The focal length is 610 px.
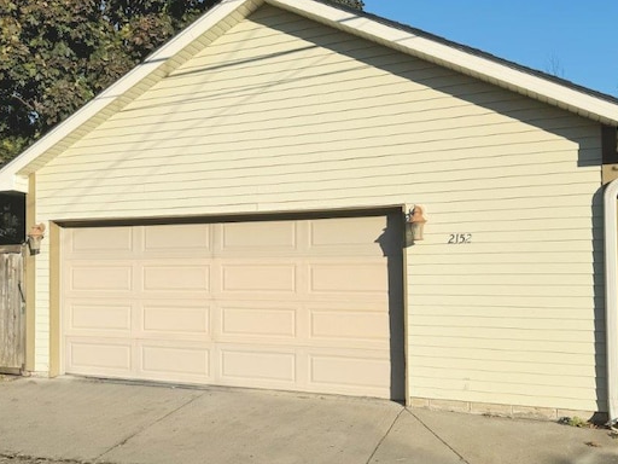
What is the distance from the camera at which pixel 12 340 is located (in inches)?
342

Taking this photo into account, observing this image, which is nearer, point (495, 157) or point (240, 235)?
point (495, 157)

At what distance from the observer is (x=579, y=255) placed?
20.2 ft

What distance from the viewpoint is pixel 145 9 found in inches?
494

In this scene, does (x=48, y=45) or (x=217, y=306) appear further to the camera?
(x=48, y=45)

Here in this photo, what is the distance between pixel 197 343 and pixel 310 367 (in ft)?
5.24

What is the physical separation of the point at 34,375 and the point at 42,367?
0.57ft

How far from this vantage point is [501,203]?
253 inches

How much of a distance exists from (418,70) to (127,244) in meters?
4.50

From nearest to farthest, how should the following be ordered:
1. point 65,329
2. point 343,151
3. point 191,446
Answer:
1. point 191,446
2. point 343,151
3. point 65,329

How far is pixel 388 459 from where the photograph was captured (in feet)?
17.3

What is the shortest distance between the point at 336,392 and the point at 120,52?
8084mm

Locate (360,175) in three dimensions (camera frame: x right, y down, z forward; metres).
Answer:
(0.59, -0.64, 7.04)

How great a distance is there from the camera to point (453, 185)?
6.64m

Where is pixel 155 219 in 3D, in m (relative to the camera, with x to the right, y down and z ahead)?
(-2.06, -0.17, 8.17)

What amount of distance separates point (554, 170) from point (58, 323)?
6757 mm

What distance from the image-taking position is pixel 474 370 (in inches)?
255

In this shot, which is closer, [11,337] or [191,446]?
[191,446]

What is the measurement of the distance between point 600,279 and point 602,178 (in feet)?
3.25

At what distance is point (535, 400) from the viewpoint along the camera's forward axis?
6237mm

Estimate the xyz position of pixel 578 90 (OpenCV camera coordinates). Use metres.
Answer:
(2.58, -1.36, 5.91)

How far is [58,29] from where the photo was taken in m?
11.0

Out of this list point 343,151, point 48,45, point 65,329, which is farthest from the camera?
point 48,45
